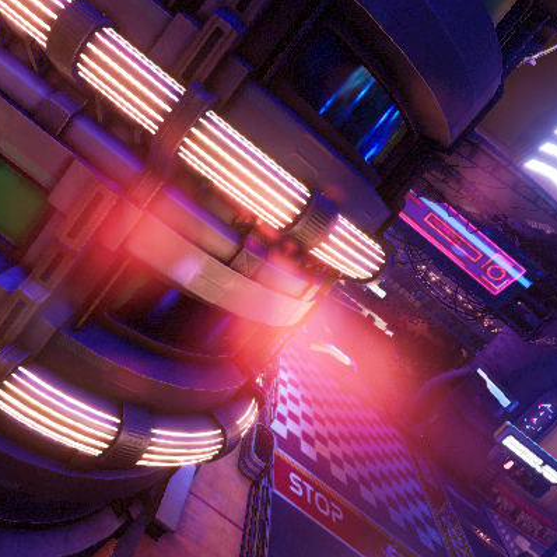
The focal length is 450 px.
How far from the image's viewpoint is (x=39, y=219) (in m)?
7.06

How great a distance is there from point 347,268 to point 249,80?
3.29 m

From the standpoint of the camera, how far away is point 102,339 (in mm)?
7374

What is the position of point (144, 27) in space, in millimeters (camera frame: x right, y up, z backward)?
(-1820, 3427, -5816)

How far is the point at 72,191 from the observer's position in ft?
20.6

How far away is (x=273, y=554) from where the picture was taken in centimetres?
1488

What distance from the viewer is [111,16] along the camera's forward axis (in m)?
5.80

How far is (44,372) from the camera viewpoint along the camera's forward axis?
7.01 m

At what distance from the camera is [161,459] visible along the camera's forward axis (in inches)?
310

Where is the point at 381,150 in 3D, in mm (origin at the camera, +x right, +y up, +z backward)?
(1899, 2400, -8153)

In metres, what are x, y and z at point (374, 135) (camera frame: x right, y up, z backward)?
(1.67, 2.53, -7.68)

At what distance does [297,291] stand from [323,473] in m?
15.3

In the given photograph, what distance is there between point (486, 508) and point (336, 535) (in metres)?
19.8

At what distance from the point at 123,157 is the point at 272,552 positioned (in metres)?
13.5

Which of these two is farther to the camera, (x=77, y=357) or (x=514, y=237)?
(x=514, y=237)

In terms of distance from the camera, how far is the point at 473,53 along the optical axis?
666cm

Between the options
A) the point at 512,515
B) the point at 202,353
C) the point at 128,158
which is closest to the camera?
the point at 128,158

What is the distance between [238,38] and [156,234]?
2953mm

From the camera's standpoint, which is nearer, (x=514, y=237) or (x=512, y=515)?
(x=514, y=237)

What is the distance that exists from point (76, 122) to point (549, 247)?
1141 inches

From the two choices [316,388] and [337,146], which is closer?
[337,146]

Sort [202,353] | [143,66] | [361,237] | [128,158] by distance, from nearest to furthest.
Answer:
1. [143,66]
2. [128,158]
3. [361,237]
4. [202,353]

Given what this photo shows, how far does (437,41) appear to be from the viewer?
6.24m
